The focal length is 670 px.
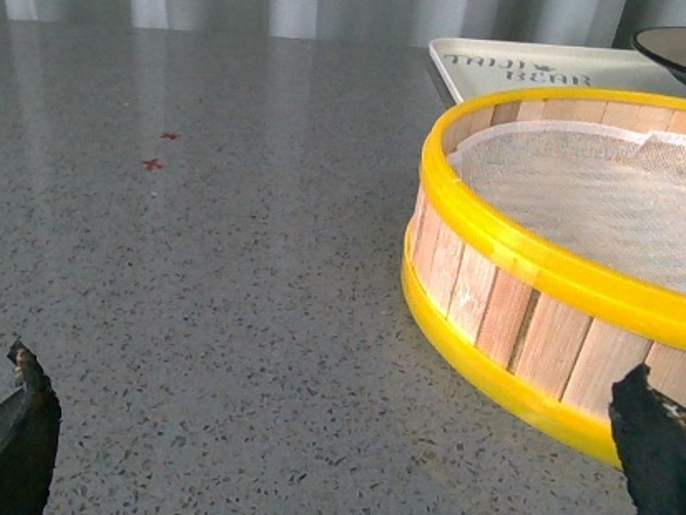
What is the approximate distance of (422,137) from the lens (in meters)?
0.487

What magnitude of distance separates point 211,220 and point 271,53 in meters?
0.351

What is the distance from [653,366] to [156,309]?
189 millimetres

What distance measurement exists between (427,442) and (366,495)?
34 mm

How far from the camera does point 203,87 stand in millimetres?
548

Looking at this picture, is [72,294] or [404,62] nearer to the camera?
[72,294]

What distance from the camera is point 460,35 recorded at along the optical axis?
2.365 ft

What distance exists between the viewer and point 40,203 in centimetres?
35.0

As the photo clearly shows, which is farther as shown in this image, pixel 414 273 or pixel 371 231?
pixel 371 231

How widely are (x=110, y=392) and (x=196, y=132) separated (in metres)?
0.265

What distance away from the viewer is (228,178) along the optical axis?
0.399m

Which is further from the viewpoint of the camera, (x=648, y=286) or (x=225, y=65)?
(x=225, y=65)

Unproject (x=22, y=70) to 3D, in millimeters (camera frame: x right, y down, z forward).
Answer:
(-278, -163, 549)

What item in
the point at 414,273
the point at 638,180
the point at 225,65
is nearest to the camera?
the point at 414,273

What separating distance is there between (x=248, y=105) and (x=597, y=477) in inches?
14.86

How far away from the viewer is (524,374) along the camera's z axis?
24.4 centimetres

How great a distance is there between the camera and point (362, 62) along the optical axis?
0.657 metres

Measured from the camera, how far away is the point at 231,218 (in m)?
0.357

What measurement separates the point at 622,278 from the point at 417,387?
0.279 ft

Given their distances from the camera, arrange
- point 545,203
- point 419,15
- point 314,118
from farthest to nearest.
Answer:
point 419,15 > point 314,118 > point 545,203

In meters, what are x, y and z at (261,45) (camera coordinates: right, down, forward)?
(-0.085, -0.219, 0.682)

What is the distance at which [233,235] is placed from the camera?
343 mm

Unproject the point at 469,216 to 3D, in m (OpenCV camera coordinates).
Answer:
(0.045, -0.015, 0.246)
